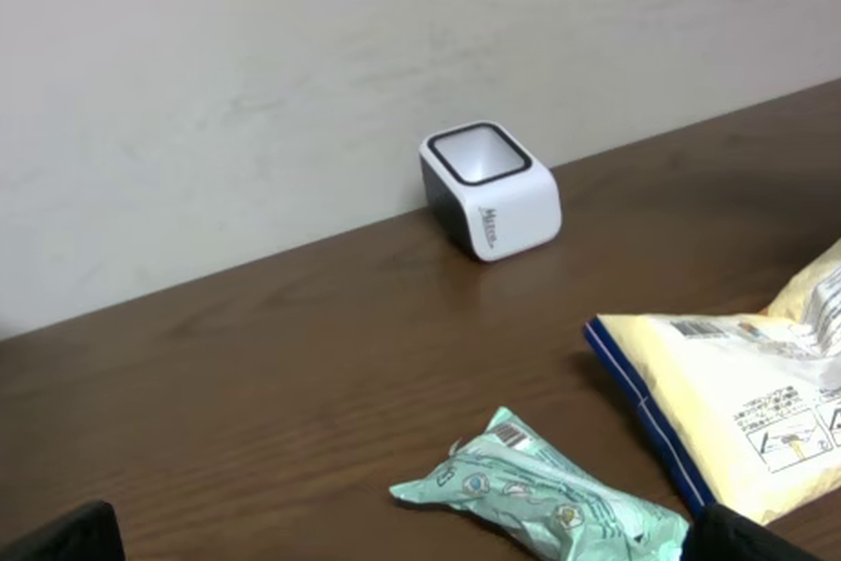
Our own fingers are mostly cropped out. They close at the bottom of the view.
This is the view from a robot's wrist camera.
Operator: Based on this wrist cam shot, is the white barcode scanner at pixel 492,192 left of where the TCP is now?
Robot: no
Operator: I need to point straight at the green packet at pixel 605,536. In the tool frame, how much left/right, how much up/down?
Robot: 86 millimetres right; 111 millimetres down
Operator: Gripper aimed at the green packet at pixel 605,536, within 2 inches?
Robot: no
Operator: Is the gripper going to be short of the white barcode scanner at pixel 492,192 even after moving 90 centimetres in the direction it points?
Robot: no
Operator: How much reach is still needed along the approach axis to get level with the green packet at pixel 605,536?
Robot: 109 millimetres
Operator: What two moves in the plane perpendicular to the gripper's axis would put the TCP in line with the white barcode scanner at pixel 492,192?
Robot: 77 millimetres right; 40 millimetres down
